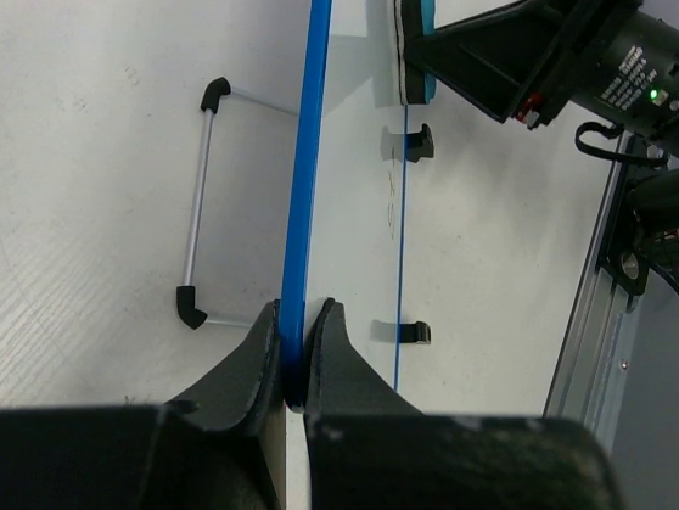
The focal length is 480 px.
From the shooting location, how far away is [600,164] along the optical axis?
530mm

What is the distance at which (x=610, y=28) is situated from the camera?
25.3cm

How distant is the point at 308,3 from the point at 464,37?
0.133m

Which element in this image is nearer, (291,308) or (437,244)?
(291,308)

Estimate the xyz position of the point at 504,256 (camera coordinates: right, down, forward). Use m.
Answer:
(0.142, 0.001, 0.417)

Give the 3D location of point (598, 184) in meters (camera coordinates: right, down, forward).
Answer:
(0.277, -0.075, 0.519)

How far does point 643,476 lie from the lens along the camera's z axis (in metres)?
0.459

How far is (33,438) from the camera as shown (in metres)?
0.039

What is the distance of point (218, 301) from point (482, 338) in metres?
0.217

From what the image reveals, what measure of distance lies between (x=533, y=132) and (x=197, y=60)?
1.087ft

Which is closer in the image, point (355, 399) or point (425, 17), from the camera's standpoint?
point (355, 399)

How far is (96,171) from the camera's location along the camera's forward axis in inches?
10.19

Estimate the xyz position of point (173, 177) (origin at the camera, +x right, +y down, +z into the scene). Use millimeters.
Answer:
(-99, -46, 280)

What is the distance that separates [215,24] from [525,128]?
1.008 feet

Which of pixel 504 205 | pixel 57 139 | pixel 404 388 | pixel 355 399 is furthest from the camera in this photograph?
pixel 504 205

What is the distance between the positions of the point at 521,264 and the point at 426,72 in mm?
199

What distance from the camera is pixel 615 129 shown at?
0.303 m

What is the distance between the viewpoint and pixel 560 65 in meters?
0.271

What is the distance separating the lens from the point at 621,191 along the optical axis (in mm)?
530

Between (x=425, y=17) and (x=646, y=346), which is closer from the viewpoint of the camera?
(x=425, y=17)

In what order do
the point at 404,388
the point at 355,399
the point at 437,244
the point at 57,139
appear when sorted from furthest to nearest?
the point at 437,244, the point at 404,388, the point at 57,139, the point at 355,399

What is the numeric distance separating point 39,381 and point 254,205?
153mm

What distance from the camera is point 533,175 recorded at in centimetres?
46.2
